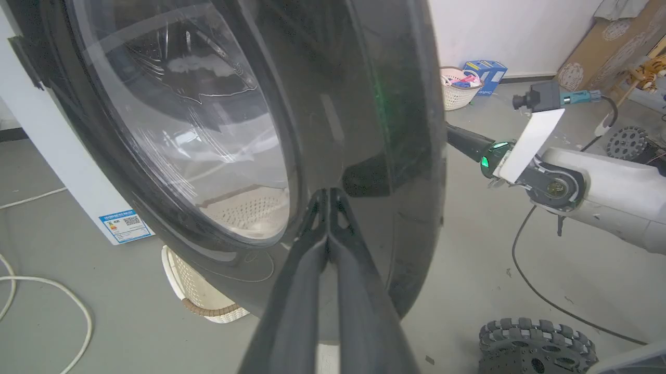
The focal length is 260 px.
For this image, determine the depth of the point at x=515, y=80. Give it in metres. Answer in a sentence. The point at x=515, y=80 is at a depth of 2.22 metres.
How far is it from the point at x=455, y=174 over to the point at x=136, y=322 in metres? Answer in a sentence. The point at x=136, y=322 lies at a distance from the point at x=455, y=174 of about 1.15 metres.
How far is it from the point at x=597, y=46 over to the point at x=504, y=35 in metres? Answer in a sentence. The direct distance between the point at x=597, y=46 and the point at x=504, y=35 works out to 1.38 metres.
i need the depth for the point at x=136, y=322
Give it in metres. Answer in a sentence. The depth of the point at x=136, y=322 is 0.50 metres.
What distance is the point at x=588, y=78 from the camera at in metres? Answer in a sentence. Along the camera's viewing axis, the point at x=588, y=78 is 2.34 metres out.
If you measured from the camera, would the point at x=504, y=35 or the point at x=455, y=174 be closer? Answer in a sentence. Looking at the point at x=504, y=35 and the point at x=455, y=174, what sits nearer the lens is the point at x=455, y=174.
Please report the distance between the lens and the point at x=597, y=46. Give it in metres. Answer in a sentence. The point at x=597, y=46 lies at roughly 2.23 metres from the camera.
